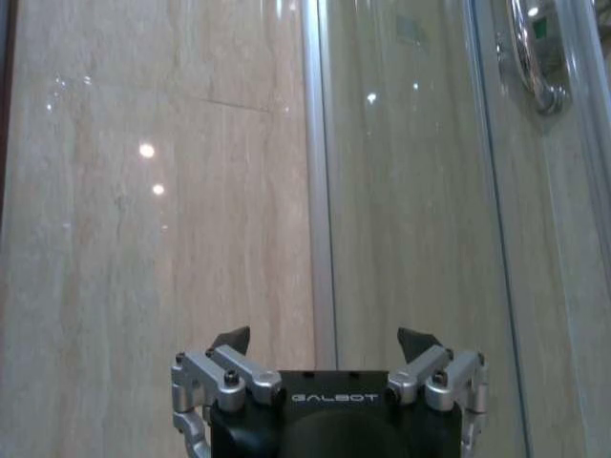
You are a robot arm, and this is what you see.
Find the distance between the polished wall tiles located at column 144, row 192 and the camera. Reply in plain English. 539 mm.
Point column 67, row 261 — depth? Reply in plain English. I'd say 481 mm.
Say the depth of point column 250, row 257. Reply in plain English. Depth: 600 mm.
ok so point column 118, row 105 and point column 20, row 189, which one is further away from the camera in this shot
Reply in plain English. Looks like point column 118, row 105.
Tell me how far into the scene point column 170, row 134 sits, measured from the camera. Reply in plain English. It's about 568 mm away.
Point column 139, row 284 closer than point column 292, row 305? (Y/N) Y
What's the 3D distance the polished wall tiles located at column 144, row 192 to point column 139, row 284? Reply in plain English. Close to 120 mm.
